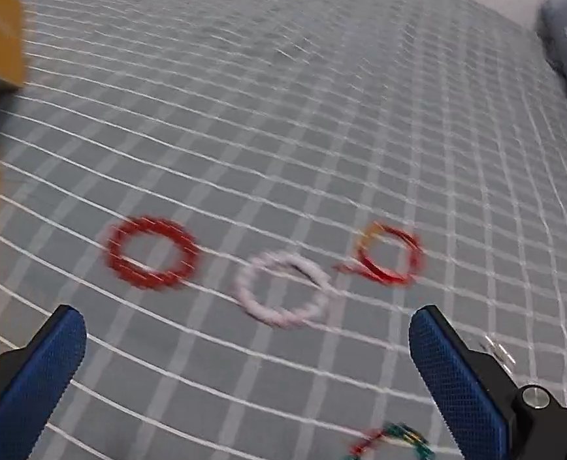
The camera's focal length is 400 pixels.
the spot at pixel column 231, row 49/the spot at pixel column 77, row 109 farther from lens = spot at pixel column 231, row 49
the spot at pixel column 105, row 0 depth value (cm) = 65.7
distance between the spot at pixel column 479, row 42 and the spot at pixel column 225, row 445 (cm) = 93.9
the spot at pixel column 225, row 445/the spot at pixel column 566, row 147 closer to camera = spot at pixel column 225, row 445
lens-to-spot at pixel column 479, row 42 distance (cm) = 78.8
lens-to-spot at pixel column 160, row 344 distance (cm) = 26.6
